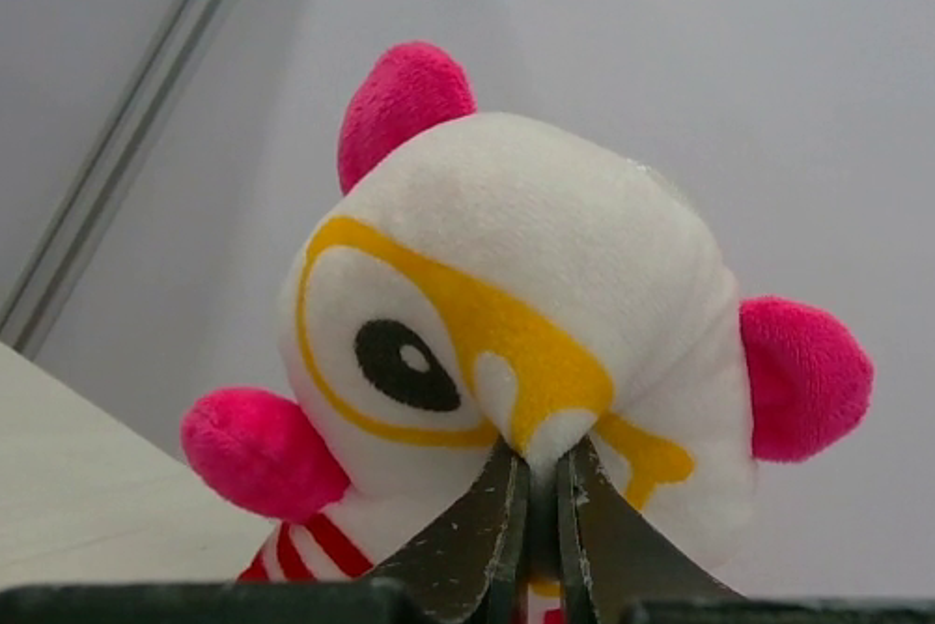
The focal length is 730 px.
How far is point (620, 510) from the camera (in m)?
0.101
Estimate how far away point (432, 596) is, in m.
0.072
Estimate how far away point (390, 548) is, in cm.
16.2
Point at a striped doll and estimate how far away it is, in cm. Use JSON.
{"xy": [506, 281], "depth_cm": 13.4}
